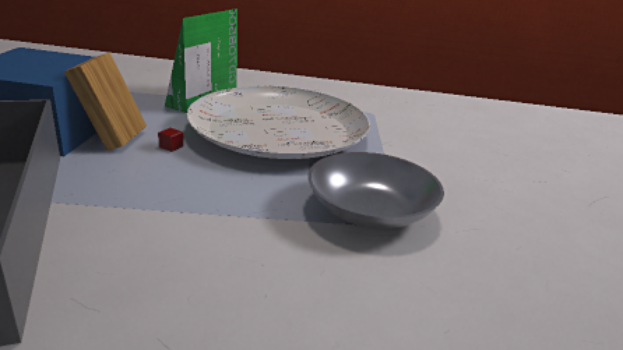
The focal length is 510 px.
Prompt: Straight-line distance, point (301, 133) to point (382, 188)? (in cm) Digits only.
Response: 14.3

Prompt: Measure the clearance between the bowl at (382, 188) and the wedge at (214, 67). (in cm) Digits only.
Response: 22.7

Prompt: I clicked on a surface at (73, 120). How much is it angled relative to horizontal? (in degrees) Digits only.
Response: 90

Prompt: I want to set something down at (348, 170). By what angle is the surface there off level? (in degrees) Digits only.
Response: 48

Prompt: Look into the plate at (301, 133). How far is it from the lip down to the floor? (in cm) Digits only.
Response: 1.7

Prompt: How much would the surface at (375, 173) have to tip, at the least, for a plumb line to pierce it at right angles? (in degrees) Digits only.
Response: 45

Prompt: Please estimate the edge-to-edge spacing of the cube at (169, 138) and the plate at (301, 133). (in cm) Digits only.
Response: 1.1

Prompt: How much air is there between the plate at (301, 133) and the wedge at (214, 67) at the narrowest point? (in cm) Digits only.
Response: 1.6

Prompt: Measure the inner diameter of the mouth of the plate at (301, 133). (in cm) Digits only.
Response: 20.3

